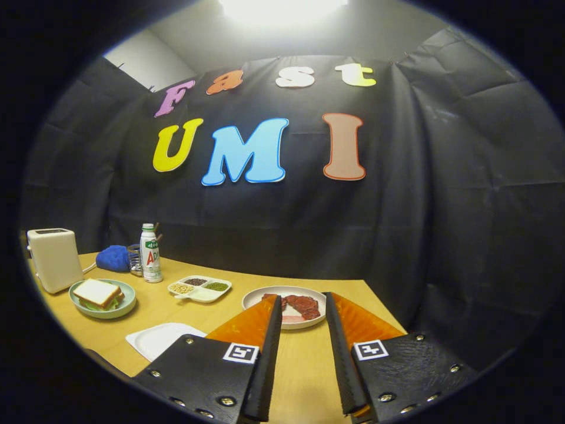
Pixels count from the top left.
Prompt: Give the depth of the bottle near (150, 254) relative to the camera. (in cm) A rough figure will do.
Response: 47cm

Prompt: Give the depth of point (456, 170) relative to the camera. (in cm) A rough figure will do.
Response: 41cm

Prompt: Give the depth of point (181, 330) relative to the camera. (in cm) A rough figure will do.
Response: 25cm

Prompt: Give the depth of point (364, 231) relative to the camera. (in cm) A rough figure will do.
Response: 58cm

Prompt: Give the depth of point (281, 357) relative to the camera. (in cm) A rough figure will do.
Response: 21cm

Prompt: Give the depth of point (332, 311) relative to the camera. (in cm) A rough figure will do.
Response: 11cm

